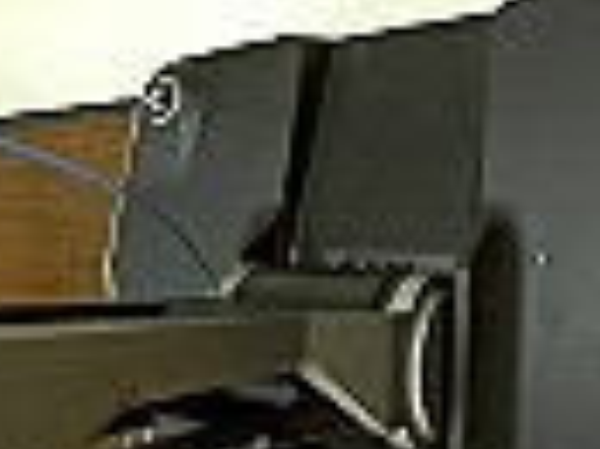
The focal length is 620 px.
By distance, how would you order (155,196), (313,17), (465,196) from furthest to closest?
(313,17)
(155,196)
(465,196)

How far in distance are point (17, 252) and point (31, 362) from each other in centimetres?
100.8

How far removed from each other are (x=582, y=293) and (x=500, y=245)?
0.221ft

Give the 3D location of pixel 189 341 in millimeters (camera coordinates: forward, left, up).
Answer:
(271, 46, -50)

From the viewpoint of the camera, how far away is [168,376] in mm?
258

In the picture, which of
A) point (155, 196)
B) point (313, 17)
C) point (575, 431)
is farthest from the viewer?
point (313, 17)

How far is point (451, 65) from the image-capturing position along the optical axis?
559 millimetres

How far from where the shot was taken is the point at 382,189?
22.24 inches

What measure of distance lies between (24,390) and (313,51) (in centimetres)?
48.3

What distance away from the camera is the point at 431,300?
15.91 inches

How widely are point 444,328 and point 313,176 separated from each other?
0.793ft

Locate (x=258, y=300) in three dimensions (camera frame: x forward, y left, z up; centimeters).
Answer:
(45.6, 2.9, -5.5)

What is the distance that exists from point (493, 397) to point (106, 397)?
300 mm

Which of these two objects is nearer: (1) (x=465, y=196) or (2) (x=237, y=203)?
(1) (x=465, y=196)

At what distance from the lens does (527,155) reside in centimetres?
45.8

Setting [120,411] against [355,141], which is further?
[355,141]

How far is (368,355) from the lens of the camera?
37.7 centimetres

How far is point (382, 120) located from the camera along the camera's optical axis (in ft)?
1.922

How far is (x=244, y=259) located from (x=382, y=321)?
0.727 feet

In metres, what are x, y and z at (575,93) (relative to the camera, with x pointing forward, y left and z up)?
(0.448, -0.207, 0.099)

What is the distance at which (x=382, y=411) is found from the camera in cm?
38.6

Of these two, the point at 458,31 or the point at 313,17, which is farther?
the point at 313,17

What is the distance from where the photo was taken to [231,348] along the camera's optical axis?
0.973 feet
